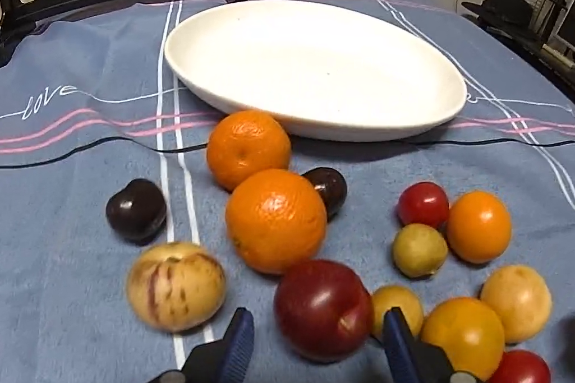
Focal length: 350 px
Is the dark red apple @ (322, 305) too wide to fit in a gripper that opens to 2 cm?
Yes.
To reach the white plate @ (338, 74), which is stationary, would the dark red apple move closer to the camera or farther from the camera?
Farther.
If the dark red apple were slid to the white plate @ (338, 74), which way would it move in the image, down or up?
Up.
